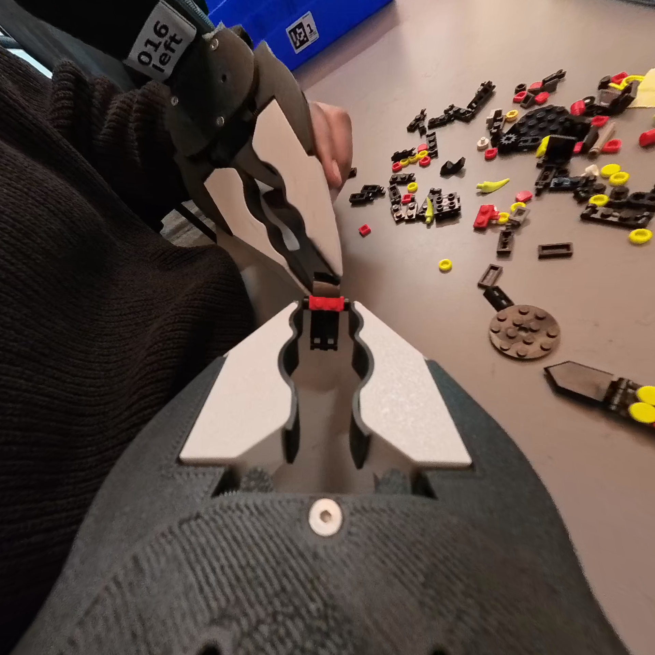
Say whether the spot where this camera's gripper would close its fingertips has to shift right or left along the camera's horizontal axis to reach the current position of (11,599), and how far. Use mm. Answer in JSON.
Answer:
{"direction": "left", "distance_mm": 127}

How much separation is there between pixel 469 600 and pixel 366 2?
592 millimetres

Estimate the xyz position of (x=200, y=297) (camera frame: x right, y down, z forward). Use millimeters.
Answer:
(-95, -22, 206)

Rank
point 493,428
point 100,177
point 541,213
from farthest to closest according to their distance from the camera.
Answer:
point 100,177 > point 541,213 > point 493,428

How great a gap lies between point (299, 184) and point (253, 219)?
0.114 ft

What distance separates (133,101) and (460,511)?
1.343 feet

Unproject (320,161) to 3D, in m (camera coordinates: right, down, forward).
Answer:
(-0.004, -0.093, 0.154)

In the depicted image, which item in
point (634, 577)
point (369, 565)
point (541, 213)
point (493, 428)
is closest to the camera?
point (369, 565)

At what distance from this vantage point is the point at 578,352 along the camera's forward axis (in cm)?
14.0

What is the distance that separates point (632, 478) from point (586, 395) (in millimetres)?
35

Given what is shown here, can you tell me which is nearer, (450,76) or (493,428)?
(493,428)

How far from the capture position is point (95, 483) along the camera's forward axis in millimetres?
136

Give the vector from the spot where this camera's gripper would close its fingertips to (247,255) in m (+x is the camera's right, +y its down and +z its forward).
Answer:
(-0.085, -0.062, 0.140)

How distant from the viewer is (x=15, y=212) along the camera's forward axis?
0.525 ft

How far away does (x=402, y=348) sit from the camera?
0.099 m

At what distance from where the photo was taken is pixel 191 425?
71 millimetres

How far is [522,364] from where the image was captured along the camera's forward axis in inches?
5.84

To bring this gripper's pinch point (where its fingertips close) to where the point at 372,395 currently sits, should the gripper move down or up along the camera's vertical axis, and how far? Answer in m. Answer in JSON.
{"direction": "down", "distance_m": 0.034}

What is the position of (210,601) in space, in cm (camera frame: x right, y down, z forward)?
(-1.7, 4.0, 4.1)

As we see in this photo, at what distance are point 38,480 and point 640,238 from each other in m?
0.314

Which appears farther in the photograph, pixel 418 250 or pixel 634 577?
pixel 418 250

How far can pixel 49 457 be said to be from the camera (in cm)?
12.6

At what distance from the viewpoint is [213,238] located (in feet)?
3.444

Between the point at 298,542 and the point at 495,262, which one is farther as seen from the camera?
the point at 495,262

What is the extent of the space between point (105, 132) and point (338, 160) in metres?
0.268

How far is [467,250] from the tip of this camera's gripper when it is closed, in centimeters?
10.9

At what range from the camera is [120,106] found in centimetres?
27.4
